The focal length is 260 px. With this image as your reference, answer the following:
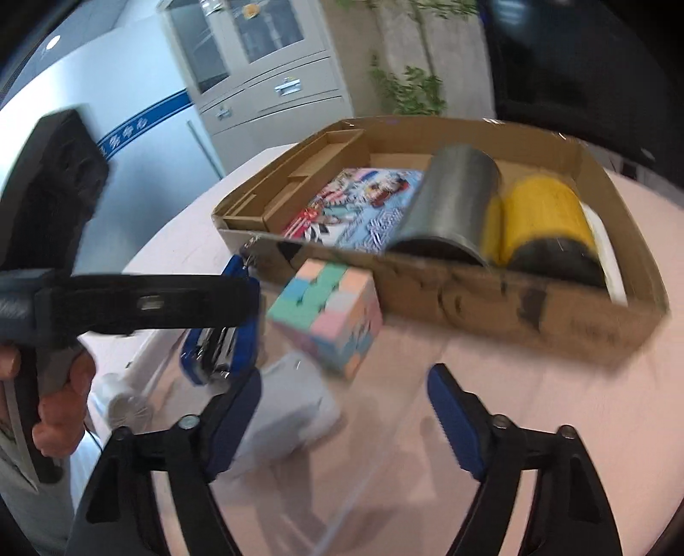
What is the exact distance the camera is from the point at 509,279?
0.14 meters

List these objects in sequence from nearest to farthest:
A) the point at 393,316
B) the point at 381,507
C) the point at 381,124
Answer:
the point at 381,507 < the point at 393,316 < the point at 381,124

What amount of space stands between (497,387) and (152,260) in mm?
661

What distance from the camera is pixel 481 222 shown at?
17.6 cm

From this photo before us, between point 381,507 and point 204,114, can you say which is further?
point 204,114

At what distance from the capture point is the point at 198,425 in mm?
67

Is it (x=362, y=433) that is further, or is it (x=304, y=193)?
(x=304, y=193)

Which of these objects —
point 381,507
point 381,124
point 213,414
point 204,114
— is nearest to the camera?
point 213,414

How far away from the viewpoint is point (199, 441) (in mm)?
63

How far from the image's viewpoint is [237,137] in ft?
3.42

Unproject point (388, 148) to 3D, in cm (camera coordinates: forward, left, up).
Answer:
(44.0, -9.1, 26.9)

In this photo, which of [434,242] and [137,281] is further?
[434,242]

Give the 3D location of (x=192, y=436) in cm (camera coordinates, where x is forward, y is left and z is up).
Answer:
(6.3, 4.5, -4.4)

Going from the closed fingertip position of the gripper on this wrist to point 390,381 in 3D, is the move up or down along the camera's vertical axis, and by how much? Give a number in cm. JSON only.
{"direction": "down", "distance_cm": 4.0}

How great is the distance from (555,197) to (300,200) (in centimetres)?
28.7

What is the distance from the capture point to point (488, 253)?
0.17 metres

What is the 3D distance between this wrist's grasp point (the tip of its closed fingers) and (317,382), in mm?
80

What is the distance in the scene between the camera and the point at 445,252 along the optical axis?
0.17 meters

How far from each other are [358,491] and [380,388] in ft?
0.29

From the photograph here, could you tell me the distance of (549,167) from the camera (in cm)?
29.8

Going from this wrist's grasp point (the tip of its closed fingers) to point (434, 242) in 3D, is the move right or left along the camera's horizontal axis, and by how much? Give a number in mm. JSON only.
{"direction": "right", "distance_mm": 65}

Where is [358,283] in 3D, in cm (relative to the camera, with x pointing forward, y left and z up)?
(19.7, -1.3, 0.6)

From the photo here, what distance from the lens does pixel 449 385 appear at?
0.09 m

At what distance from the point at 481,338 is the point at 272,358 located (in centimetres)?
20.1

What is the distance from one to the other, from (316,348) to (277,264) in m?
0.11

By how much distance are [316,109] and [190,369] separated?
3.129ft

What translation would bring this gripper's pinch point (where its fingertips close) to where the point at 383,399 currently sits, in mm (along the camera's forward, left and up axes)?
(75, -35, -53)
